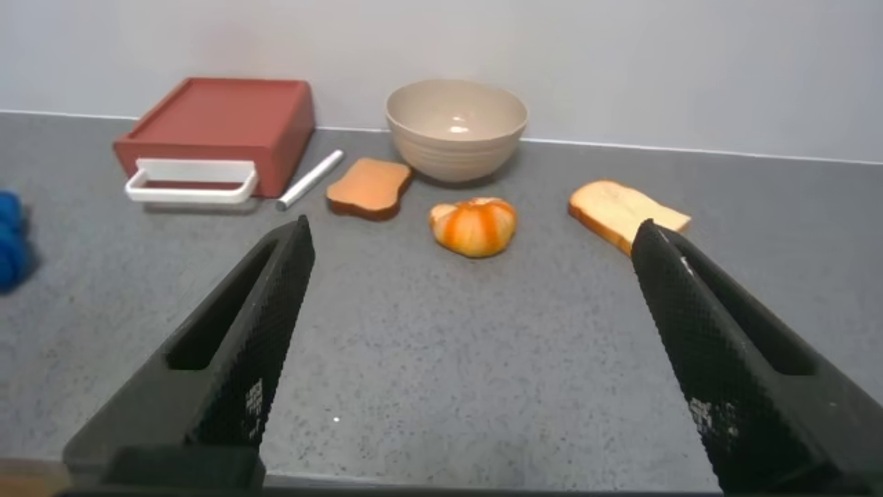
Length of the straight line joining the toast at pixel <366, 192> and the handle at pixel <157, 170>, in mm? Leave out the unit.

265

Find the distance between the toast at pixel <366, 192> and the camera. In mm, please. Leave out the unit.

580

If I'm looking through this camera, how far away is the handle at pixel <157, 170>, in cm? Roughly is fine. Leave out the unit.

57

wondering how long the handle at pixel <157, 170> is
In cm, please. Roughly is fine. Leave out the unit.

16

